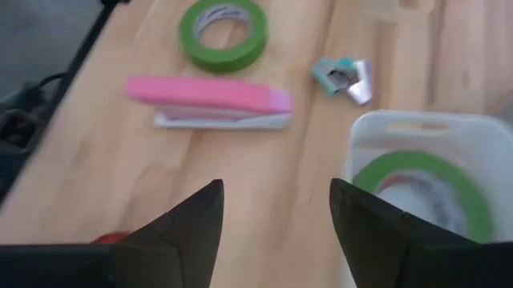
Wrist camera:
Question: From the camera's view, the space between the green tape roll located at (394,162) and the pink stapler lies on which side of the green tape roll, left or right?
Answer: Left

Question: Trimming the picture from its left side, which would disappear sooner: the pink stapler or the green tape roll?
Answer: The pink stapler

